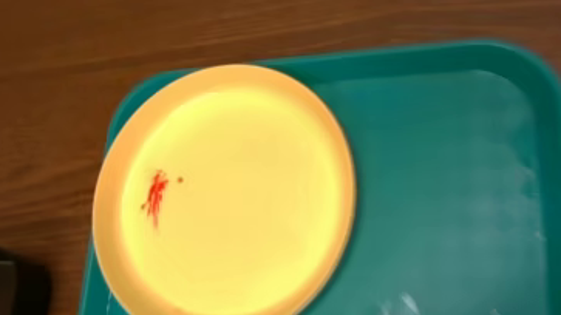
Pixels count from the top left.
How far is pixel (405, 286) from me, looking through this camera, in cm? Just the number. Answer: 29.5
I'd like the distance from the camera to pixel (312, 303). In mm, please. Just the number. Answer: 308
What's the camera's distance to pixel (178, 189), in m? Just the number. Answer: 0.359
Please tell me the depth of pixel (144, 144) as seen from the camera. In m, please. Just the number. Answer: 0.374
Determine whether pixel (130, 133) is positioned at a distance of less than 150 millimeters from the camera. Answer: No
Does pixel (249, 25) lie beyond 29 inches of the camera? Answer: No
